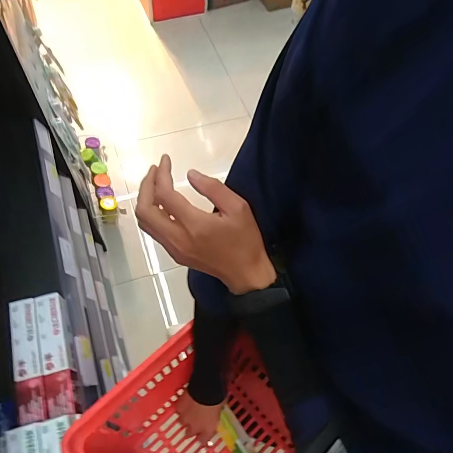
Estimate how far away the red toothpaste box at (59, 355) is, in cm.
64.2
